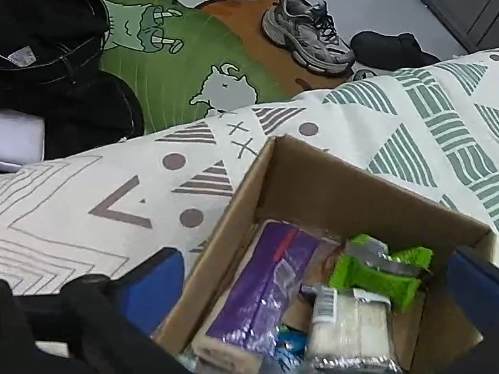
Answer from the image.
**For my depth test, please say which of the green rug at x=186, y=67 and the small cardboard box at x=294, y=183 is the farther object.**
green rug

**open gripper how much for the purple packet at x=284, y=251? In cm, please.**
3.5

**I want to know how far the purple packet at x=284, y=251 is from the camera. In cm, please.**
30.3

